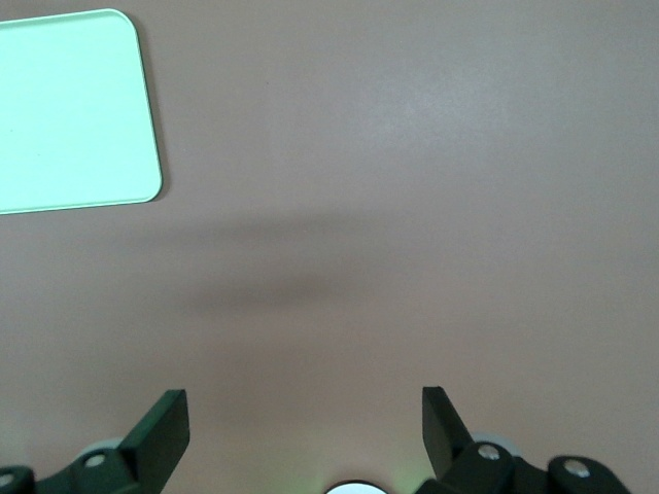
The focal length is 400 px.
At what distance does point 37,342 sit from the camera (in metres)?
0.672

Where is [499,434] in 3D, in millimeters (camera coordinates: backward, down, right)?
(-635, 299, 269)

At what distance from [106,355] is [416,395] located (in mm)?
518

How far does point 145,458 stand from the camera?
0.116 metres

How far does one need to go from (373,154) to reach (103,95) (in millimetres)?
397

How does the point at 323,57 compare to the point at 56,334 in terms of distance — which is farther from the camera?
the point at 56,334

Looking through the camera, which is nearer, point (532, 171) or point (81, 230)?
point (532, 171)

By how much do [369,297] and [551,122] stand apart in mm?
347

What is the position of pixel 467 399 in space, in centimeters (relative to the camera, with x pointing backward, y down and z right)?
(-62.6, 23.9, 21.4)

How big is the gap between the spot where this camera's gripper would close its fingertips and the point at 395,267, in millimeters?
439

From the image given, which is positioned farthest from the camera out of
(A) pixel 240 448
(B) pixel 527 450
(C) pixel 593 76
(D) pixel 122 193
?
(A) pixel 240 448

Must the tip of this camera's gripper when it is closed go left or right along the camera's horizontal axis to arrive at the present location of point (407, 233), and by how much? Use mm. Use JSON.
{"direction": "right", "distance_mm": 119}

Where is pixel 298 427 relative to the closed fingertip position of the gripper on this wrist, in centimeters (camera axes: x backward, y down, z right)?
(-50.0, 24.0, -4.6)

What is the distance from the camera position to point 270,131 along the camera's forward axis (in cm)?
56.1

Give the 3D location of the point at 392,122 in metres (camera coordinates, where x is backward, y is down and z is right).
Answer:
(-0.544, -0.172, 0.083)

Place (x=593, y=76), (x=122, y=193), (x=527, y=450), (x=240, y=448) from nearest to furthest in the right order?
(x=593, y=76)
(x=122, y=193)
(x=527, y=450)
(x=240, y=448)

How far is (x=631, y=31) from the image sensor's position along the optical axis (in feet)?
1.620

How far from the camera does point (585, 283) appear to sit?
0.569m

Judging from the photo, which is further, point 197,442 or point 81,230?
point 197,442

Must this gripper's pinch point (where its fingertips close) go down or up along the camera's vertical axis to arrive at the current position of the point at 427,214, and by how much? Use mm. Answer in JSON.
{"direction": "up", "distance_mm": 108}

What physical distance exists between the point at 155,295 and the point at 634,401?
760 millimetres

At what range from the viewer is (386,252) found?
585mm

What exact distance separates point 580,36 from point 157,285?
2.260 ft

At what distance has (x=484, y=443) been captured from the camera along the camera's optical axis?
108mm

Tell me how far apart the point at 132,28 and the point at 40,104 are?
181mm

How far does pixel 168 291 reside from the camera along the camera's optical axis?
63.0 centimetres

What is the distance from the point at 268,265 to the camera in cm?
60.5
